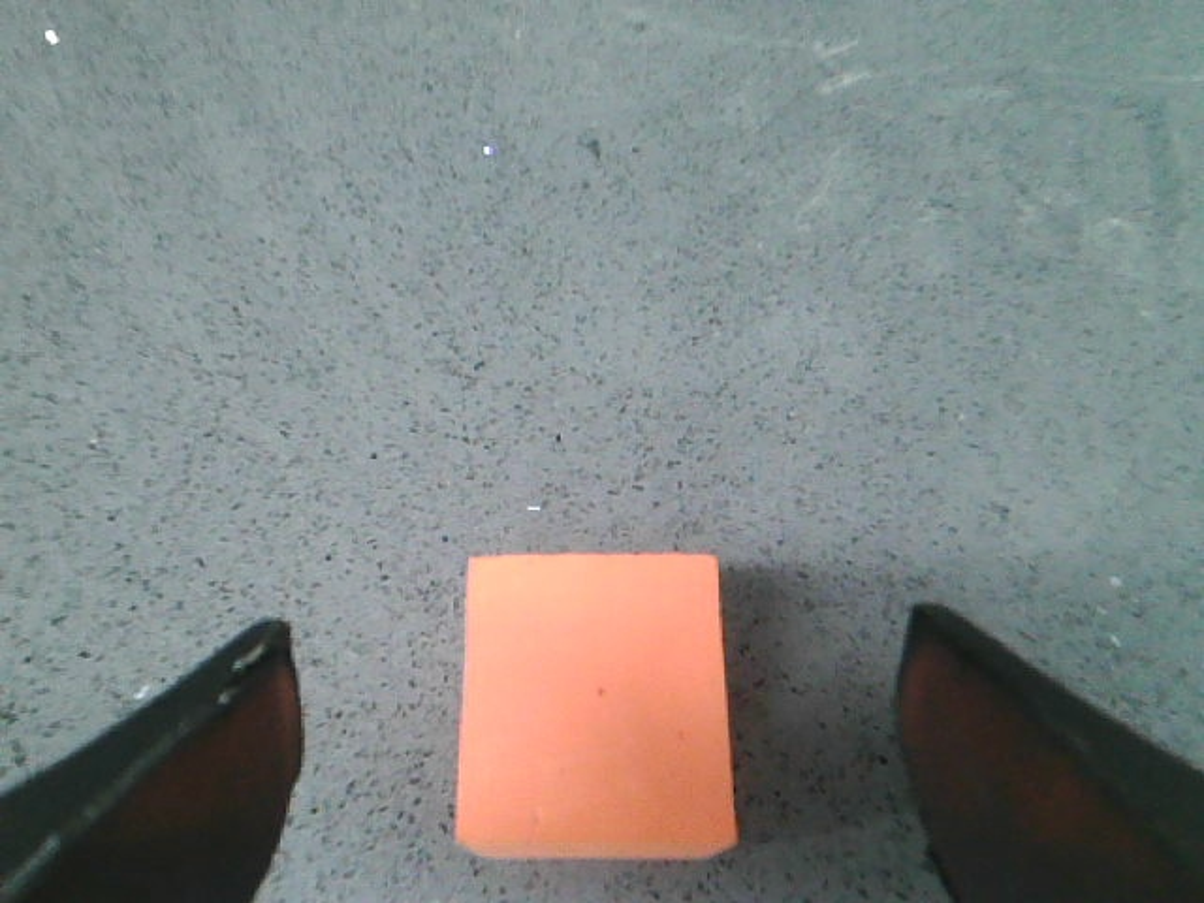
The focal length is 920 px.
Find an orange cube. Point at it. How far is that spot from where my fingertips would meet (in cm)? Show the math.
Where the fingertips would meet: at (619, 684), depth ≈ 11.7 cm
Orange cube: at (595, 744), depth ≈ 19.9 cm
Ahead = object depth - fingertip depth = 19.9 - 11.7 = 8.2 cm
Right of the fingertips ≈ -0.3 cm
Down from the fingertips ≈ 3.5 cm
Distance = sqrt(ahead^2 + right^2 + down^2) = sqrt(8.2^2 + (-0.3)^2 + 3.5^2) = 8.9 cm
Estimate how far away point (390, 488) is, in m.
0.295
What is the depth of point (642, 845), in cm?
19.0
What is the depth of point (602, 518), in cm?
29.1
